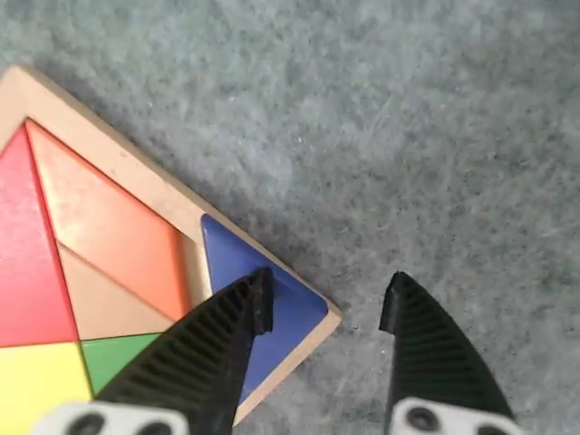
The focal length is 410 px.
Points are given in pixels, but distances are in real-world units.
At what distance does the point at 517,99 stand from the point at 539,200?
3.4 centimetres

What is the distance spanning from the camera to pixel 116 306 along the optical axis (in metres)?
0.131

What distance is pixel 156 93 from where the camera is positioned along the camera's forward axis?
11.8 cm

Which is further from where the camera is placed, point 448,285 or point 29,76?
point 448,285

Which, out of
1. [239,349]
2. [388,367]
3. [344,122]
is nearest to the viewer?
[239,349]

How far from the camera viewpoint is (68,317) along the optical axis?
0.429 feet

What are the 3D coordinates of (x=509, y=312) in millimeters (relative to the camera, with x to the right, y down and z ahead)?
(75, 34, 147)

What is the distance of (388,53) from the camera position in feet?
0.386

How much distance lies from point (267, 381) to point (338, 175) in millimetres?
76

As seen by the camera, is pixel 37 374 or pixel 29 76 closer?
pixel 29 76

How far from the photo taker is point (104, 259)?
0.411 ft

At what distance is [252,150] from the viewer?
12.5 cm

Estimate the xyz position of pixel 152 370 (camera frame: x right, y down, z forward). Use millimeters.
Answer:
(-31, 32, 86)

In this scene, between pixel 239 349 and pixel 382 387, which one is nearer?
pixel 239 349

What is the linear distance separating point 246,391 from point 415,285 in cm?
7.2

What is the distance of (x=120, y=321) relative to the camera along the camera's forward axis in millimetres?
133

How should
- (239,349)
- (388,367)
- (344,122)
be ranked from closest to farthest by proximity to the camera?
(239,349), (344,122), (388,367)

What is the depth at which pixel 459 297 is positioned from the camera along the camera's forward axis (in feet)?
0.472

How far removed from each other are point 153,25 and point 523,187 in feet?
0.399

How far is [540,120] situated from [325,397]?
120mm

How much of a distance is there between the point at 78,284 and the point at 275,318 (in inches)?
2.47

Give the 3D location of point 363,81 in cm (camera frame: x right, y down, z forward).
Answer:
(1.9, -4.0, 12.0)

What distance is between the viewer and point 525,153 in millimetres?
128
